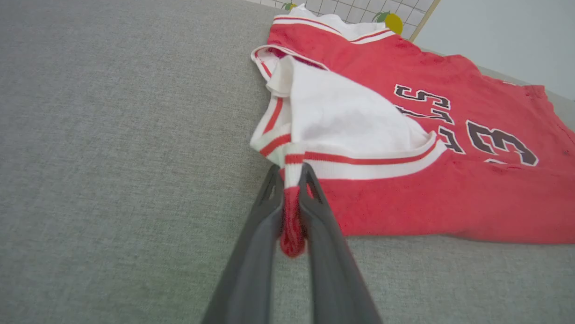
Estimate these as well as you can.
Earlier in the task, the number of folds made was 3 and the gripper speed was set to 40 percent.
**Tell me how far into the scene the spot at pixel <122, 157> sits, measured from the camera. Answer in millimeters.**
It's 138 mm away.

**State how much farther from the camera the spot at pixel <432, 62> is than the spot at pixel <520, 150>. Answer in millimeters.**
58 mm farther.

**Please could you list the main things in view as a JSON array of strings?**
["red and white garment", "grey surface", "dark gripper jaws"]

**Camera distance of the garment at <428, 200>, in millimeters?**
I'd say 162 mm.

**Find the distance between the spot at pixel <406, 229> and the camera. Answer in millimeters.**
I'd say 148 mm.

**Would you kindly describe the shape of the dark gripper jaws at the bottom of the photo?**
Long and narrow

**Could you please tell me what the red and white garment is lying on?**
A grey surface

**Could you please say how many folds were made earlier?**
3 folds

